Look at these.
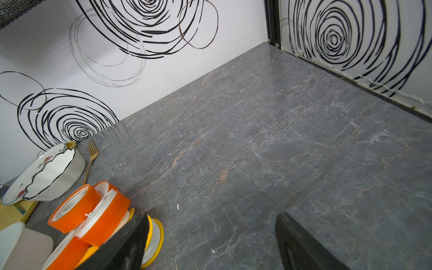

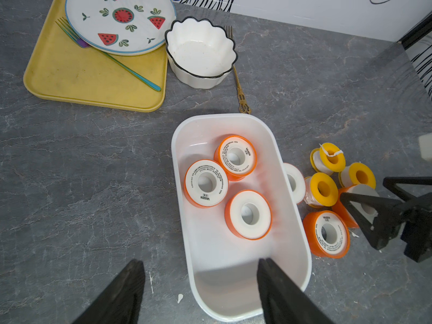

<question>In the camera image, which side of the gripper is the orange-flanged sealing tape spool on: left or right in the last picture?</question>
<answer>right</answer>
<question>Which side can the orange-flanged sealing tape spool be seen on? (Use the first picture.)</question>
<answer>left</answer>
